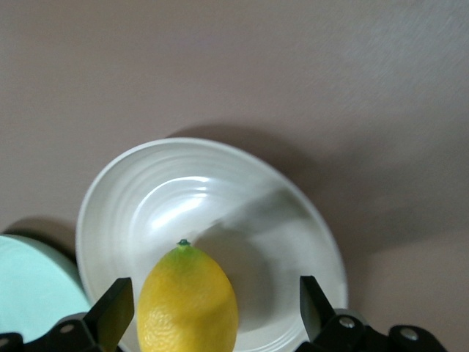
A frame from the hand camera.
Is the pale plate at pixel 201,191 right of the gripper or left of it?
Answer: left
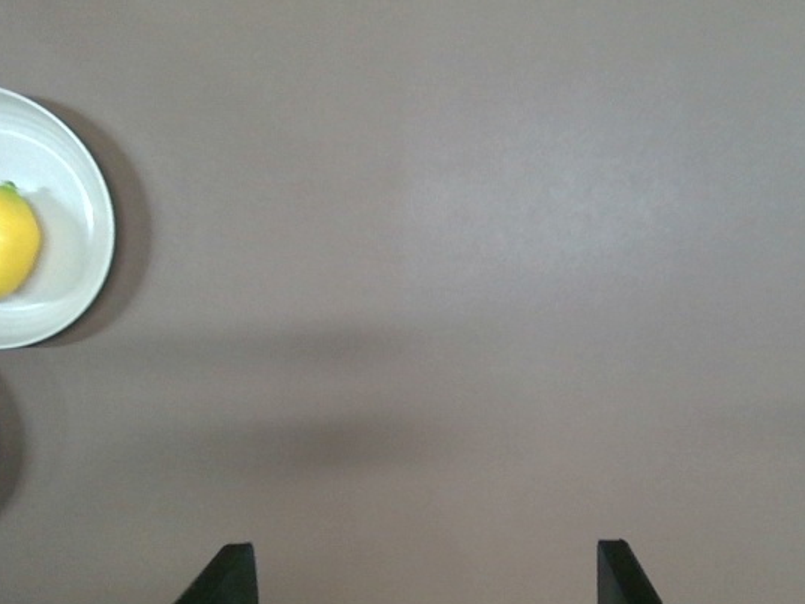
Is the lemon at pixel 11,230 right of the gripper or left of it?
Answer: left
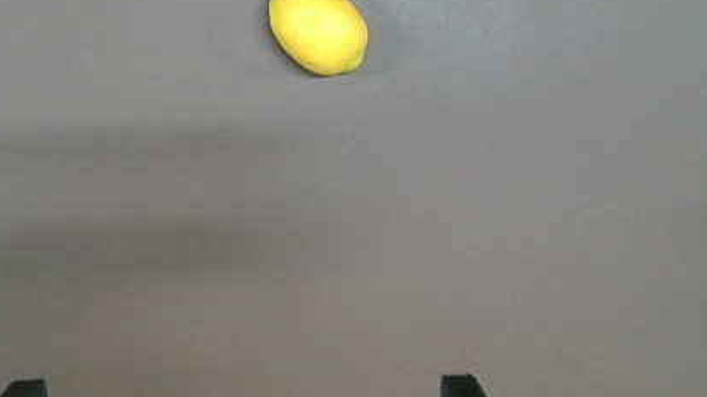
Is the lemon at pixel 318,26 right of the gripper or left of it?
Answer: right
